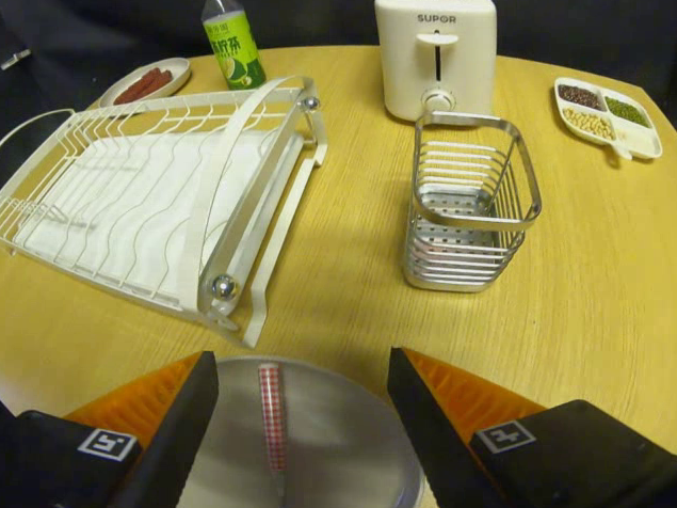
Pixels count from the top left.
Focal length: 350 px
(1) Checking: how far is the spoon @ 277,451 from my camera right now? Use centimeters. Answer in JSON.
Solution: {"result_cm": 17.9}
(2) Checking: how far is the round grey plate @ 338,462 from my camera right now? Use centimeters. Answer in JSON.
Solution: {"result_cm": 17.7}
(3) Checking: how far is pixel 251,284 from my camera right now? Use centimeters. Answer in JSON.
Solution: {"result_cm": 26.4}
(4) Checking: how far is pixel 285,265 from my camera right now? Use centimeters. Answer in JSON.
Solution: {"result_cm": 27.5}
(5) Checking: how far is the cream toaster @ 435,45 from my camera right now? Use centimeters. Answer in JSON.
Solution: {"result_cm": 24.5}
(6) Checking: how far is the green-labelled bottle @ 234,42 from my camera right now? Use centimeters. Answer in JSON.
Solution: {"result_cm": 35.8}
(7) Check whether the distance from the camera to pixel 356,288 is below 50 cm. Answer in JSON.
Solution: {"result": true}
